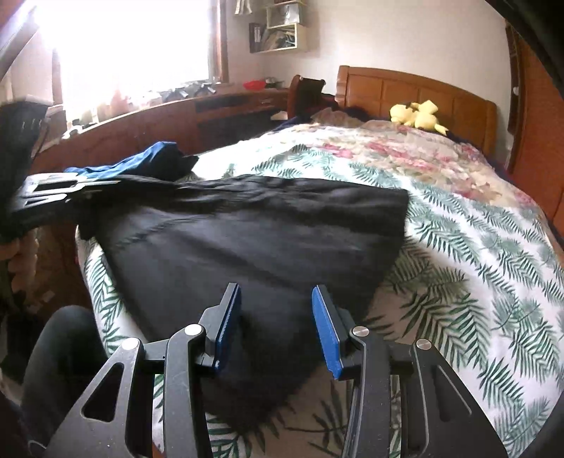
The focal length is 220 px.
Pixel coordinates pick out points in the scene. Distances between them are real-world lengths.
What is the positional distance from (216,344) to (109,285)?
264 mm

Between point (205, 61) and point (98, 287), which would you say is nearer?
point (98, 287)

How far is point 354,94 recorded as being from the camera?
1.50 meters

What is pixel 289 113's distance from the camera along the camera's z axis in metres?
1.27

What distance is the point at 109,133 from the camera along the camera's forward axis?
0.76m

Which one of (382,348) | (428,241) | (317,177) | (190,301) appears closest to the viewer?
(382,348)

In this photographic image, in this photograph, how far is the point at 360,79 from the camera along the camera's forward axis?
141.4 centimetres

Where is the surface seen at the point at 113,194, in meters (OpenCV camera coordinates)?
(-0.170, -0.041, 0.179)

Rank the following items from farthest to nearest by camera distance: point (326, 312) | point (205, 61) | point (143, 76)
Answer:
point (205, 61) → point (143, 76) → point (326, 312)

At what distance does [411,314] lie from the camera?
0.22m

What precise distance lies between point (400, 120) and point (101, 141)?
187.6cm

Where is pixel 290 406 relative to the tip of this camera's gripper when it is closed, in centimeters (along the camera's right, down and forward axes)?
(1.2, 11.5, 1.7)

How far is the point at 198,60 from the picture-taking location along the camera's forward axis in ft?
4.50

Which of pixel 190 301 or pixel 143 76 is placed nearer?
pixel 190 301

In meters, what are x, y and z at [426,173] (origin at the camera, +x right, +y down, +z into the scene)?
(0.546, -0.217, 0.623)

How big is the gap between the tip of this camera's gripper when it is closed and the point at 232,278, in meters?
0.03

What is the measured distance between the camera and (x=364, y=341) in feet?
0.22

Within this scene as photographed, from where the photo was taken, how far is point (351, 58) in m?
1.39

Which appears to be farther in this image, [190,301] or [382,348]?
[190,301]

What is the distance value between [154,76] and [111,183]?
1.68 m

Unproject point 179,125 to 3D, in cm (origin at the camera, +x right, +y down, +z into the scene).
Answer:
(-57.1, -64.5, 108.5)

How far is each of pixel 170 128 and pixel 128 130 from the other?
0.26 m

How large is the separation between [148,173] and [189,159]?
0.13 meters

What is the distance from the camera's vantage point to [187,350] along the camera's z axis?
62 mm

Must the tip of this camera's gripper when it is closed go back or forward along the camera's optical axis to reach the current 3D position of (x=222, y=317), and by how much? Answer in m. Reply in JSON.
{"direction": "back", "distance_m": 0.045}

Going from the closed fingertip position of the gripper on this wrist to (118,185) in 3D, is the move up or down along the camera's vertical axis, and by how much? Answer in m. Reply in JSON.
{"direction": "up", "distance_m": 0.086}

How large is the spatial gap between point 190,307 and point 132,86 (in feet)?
5.08
